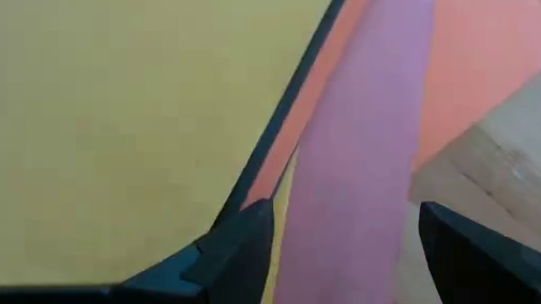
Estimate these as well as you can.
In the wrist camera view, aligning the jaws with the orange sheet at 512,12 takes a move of 7.8 cm right and 6.2 cm up.
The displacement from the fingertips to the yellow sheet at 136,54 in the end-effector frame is 7.3 cm left, 4.7 cm up and 2.8 cm forward.
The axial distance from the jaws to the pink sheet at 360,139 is 3.0 cm.
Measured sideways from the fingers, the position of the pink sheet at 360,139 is 0.6 cm right.
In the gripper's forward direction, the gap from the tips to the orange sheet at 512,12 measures 7.3 cm.
